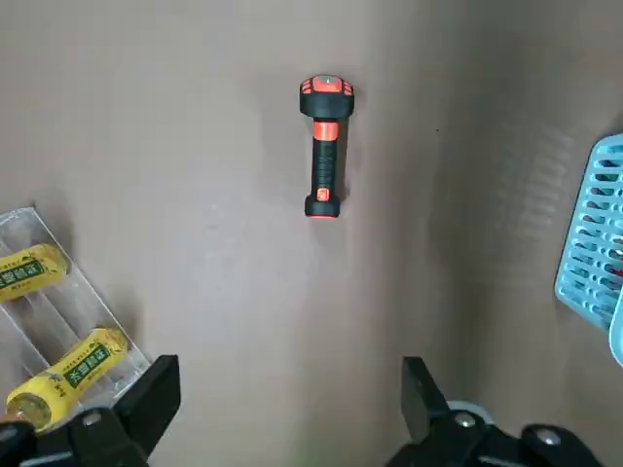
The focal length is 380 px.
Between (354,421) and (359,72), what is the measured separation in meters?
0.56

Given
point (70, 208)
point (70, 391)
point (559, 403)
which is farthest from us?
point (559, 403)

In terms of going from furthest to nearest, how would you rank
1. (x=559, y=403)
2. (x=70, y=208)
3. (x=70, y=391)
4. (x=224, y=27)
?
(x=559, y=403) → (x=70, y=208) → (x=224, y=27) → (x=70, y=391)

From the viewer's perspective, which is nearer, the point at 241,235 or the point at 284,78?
the point at 284,78

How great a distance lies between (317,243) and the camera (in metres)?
0.58

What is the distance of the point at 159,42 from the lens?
524 mm

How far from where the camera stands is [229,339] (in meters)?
0.61

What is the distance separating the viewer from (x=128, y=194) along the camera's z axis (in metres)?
0.57

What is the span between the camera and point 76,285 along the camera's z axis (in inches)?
23.49

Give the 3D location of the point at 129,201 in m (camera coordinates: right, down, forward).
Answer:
(-0.277, -0.056, 0.569)

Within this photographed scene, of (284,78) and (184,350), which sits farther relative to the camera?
(184,350)

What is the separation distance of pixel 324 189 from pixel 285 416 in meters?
0.40

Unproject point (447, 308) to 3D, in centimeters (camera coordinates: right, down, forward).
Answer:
(21.3, 11.1, 59.9)

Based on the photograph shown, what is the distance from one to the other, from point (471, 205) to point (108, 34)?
1.892ft

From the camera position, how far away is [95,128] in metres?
0.55

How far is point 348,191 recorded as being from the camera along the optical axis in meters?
0.56

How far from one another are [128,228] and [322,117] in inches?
13.51

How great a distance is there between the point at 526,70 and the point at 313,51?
0.30 meters

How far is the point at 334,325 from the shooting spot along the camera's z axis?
60.6cm

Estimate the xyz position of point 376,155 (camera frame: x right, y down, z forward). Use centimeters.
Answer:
(9.2, -12.3, 55.2)

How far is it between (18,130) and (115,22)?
21.5 cm

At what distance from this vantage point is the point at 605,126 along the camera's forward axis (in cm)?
54.1
